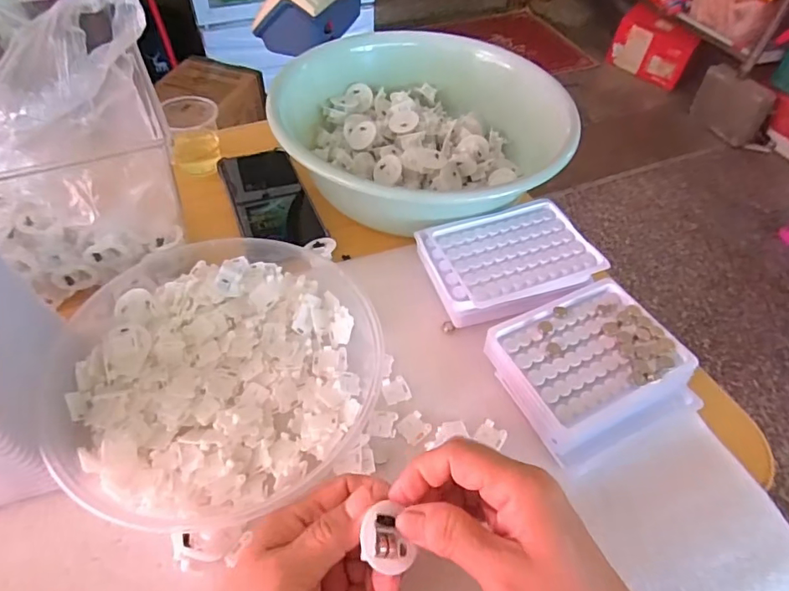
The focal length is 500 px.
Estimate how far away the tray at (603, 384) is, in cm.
37.9
